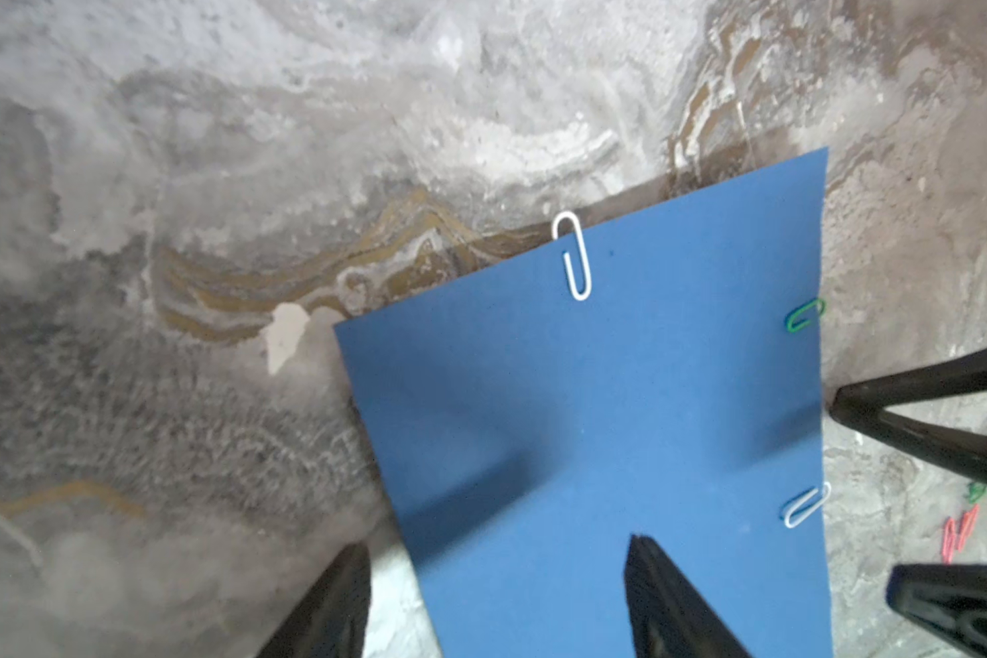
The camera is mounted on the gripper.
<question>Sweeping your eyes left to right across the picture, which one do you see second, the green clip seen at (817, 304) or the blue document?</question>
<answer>The green clip</answer>
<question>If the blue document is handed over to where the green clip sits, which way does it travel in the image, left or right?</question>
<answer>Right</answer>
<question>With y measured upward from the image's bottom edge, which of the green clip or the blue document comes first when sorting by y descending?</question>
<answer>The green clip</answer>
